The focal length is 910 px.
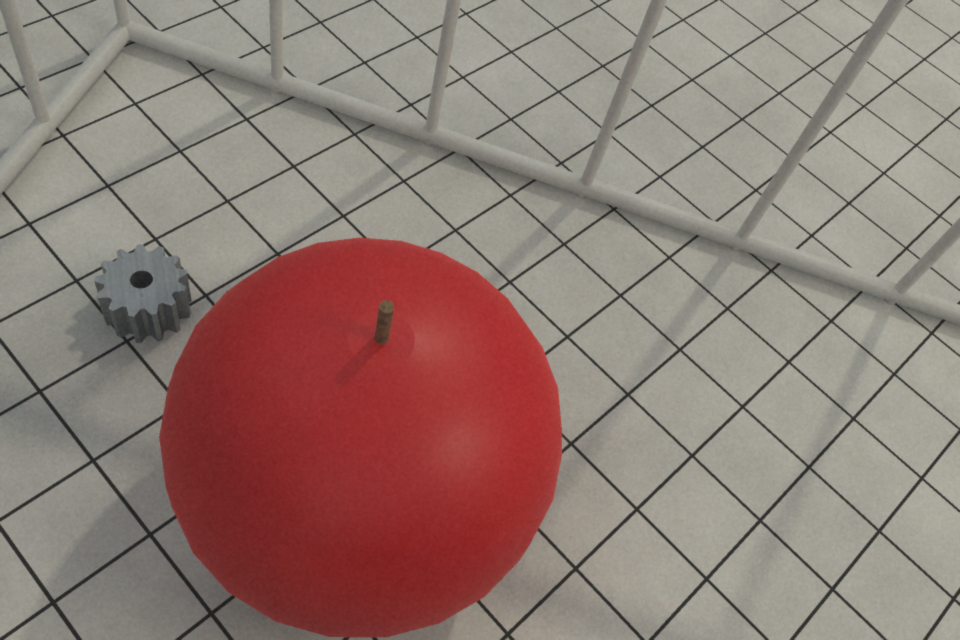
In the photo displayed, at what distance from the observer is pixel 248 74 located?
285 millimetres

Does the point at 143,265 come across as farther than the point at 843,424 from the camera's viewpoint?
No

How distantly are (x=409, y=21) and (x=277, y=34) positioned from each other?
6.4 cm

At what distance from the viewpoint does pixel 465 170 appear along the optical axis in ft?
0.938

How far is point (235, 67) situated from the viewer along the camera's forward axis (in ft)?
0.935

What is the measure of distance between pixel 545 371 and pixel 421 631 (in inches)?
2.84

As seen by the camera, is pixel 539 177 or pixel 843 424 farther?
pixel 539 177

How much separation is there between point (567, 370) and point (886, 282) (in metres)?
0.109

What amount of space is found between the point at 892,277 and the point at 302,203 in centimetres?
18.8

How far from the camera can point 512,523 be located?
0.166 m

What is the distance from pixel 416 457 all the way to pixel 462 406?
1.2cm

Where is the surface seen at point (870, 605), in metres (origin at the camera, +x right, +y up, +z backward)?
(0.099, -0.072, -0.229)

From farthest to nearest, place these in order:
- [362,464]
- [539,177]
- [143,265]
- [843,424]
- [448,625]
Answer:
[539,177] > [843,424] > [143,265] > [448,625] > [362,464]

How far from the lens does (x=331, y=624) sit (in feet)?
0.537

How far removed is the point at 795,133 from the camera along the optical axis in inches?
12.70

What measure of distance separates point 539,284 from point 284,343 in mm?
121

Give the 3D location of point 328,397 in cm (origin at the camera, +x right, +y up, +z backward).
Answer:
(-2.6, -1.3, -15.3)

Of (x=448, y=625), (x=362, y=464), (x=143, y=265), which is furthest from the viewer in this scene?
(x=143, y=265)

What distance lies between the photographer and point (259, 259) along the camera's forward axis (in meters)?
0.254

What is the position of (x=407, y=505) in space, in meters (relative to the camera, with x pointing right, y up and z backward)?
(-0.012, -0.031, -0.152)

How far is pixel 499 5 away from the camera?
0.333 m

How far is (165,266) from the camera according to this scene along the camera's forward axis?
23.3 centimetres

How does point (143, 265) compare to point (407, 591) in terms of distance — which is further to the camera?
point (143, 265)
